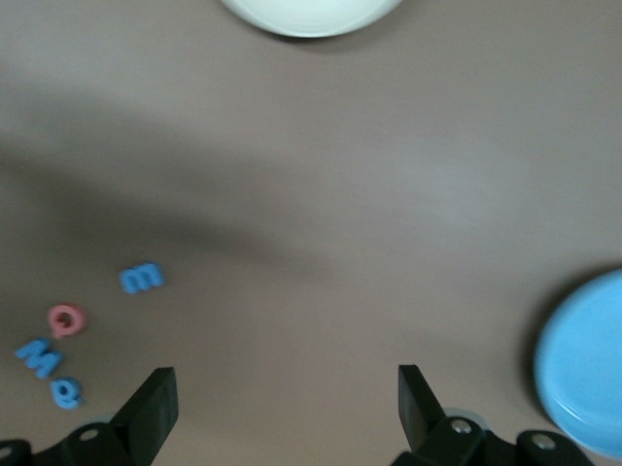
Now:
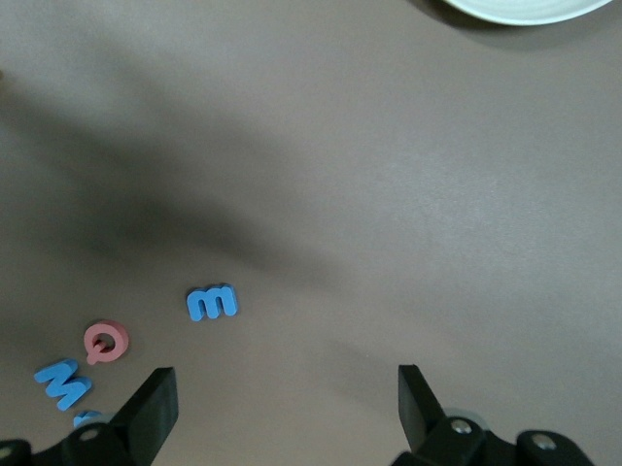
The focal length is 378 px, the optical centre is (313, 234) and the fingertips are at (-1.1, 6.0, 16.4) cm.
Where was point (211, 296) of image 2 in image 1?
[138, 272]
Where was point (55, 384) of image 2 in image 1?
[33, 358]
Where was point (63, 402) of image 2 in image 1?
[41, 371]
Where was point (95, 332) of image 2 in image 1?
[56, 312]
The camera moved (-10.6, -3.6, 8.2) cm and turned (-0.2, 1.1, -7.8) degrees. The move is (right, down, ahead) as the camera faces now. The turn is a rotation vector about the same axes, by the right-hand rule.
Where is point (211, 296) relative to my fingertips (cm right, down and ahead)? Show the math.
Same point in image 1: (138, 272)
Lens distortion: small
With the camera's turn undone = (138, 272) rotated by (0.2, -1.1, 7.8) degrees = (126, 246)
Parallax in x = 126 - 211 = -85 px
Pixels from centre = 126 - 313 = -187 px
Depth = (focal length · move right - pixels from centre · move ahead) / parallax = (378 · (-10.6) - (-187) · 8.2) / (-85) = (-4006.8 - (-1533.4)) / (-85) = -2473.4 / (-85) = 29.1 cm
Right of the camera = (x - centre x) · depth / focal length = (211 - 313) · 29.1 / 378 = -7.9 cm
Down from the camera = (y - centre y) · depth / focal length = (296 - 234) · 29.1 / 378 = 4.8 cm
From the fingertips = (right, down, depth) - fingertips = (-7.9, 4.8, 29.1) - (-1.1, 6.0, 16.4) = (-6.8, -1.2, 12.7) cm
If I closed now, would that point be between the fingertips? no
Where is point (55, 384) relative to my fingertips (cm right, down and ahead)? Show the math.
Same point in image 1: (33, 358)
Lens distortion: small
With the camera's turn undone = (33, 358) rotated by (0.2, -1.1, 7.8) degrees = (7, 318)
Parallax in y = 318 - 384 = -66 px
Pixels from centre = 318 - 234 = 84 px
Depth = (focal length · move down - pixels from centre · move ahead) / parallax = (378 · (-3.6) - 84 · 8.2) / (-66) = (-1360.8 - 688.8) / (-66) = -2049.6 / (-66) = 31.1 cm
Right of the camera ≈ -21.5 cm
Down from the camera ≈ 12.6 cm
From the fingertips = (right, down, depth) - fingertips = (-21.5, 12.6, 31.1) - (-1.1, 6.0, 16.4) = (-20.4, 6.6, 14.7) cm
If I closed now, would that point be between the fingertips? no
